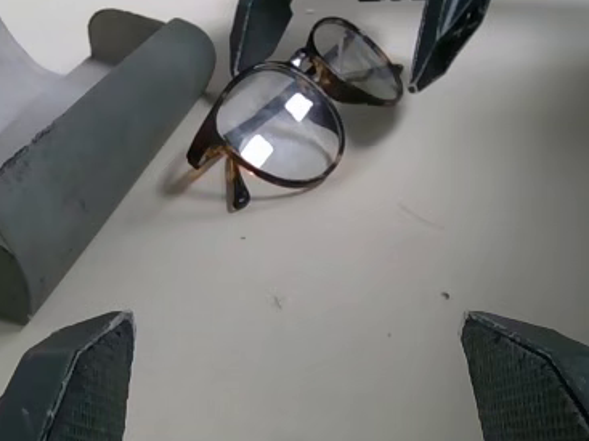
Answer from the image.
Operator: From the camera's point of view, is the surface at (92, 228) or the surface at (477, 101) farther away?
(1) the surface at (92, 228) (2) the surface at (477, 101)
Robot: (2)
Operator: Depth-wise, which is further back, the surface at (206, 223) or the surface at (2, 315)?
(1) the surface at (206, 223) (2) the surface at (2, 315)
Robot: (1)
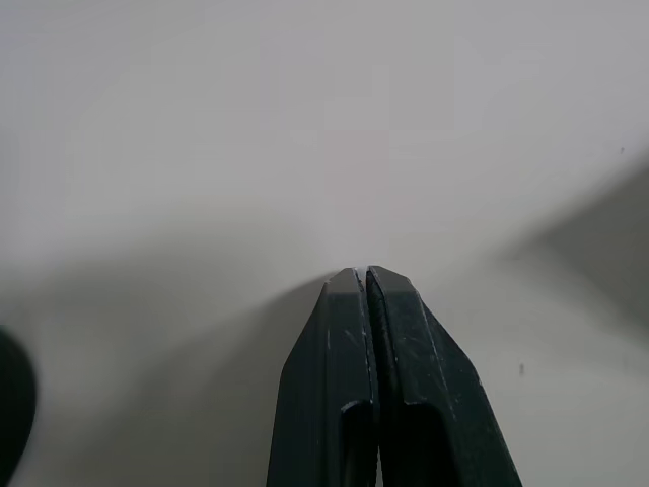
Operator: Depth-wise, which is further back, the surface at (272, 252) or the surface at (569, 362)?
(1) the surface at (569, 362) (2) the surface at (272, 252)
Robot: (2)
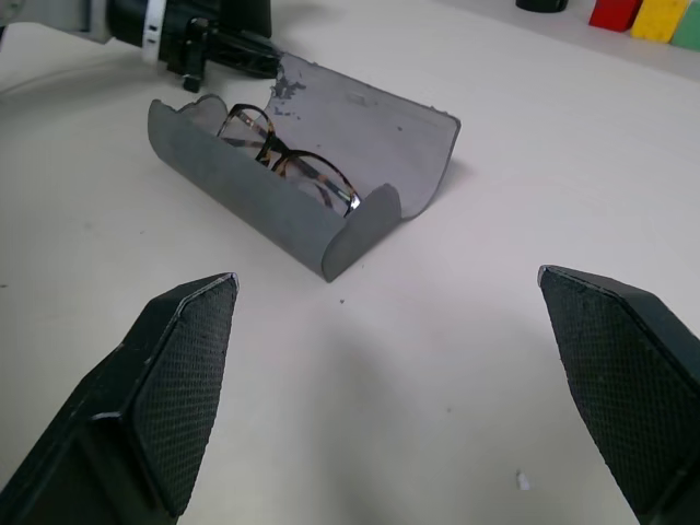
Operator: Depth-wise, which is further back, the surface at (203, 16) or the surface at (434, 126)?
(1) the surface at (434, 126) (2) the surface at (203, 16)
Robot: (2)
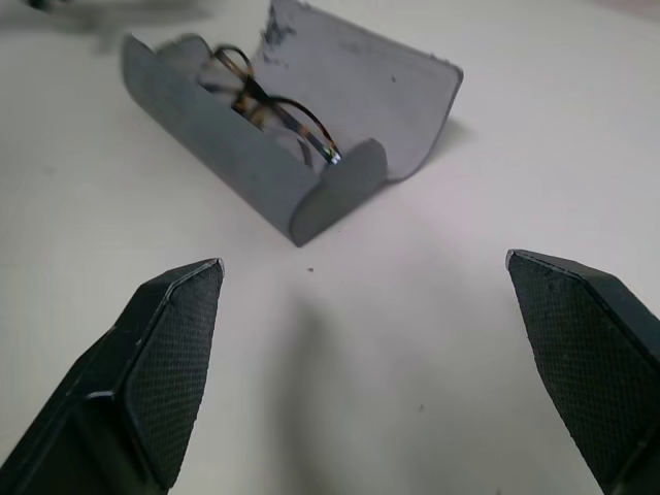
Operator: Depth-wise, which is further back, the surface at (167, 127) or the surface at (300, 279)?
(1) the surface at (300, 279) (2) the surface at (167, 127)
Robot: (2)
